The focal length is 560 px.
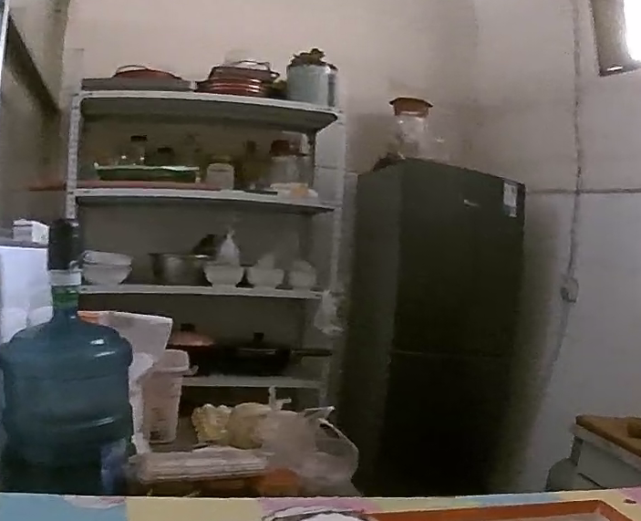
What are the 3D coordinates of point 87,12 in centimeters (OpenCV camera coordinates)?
(-94.4, -120.3, 223.4)

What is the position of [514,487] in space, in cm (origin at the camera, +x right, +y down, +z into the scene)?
(90.0, 92.4, 224.2)

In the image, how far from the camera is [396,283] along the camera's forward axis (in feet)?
6.871

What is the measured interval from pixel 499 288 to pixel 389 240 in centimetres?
47.6

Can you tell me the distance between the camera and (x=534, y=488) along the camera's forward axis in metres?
2.138

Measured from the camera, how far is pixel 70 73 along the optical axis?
2.206 meters

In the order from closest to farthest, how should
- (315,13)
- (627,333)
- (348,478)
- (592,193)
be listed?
(348,478), (627,333), (592,193), (315,13)

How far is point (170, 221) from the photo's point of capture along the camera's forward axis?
2264 mm

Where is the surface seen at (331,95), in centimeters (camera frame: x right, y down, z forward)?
(6.7, -66.3, 217.7)

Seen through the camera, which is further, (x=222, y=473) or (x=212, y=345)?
(x=212, y=345)

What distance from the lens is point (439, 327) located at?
2123 mm

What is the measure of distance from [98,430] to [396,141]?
1.867m

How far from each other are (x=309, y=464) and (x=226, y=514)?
702mm

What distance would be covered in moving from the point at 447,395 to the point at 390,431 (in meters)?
0.275

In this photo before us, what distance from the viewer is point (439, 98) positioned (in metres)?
2.773

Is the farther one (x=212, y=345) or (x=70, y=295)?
(x=212, y=345)

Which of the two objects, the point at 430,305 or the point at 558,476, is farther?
the point at 430,305

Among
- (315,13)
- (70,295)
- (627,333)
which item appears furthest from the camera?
(315,13)

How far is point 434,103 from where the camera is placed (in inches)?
108.71

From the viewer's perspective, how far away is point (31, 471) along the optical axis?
2.977 feet

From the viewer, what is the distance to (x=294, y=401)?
2.217 metres

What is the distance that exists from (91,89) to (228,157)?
67.5 centimetres

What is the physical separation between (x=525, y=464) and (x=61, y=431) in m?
1.978
